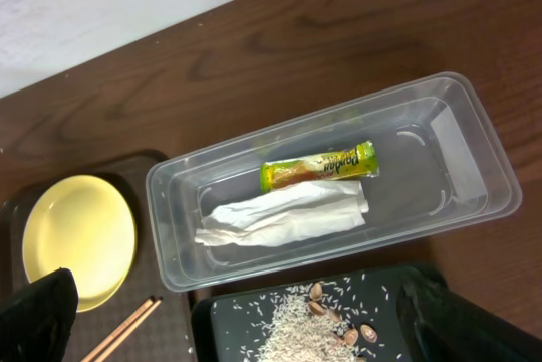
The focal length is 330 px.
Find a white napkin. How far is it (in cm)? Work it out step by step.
Location: (312, 209)
Endpoints: (196, 236), (364, 196)
Apparent size = √((364 − 196)² + (236 − 196)²) = 173 px
Real size ≈ 19.6 cm
Distance from the camera = focal length × real size ÷ apparent size = 330 × 19.6 ÷ 173 = 37.4 cm
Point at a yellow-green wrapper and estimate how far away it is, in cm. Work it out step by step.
Location: (352, 162)
Endpoints: (261, 174), (376, 157)
Apparent size = √((376 − 261)² + (174 − 157)²) = 116 px
Real size ≈ 12.8 cm
Distance from the camera = focal length × real size ÷ apparent size = 330 × 12.8 ÷ 116 = 36.4 cm
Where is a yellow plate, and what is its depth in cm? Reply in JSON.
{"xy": [80, 226], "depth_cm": 47.3}
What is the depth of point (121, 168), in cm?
47.1
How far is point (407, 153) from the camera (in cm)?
36.7
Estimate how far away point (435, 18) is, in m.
0.390
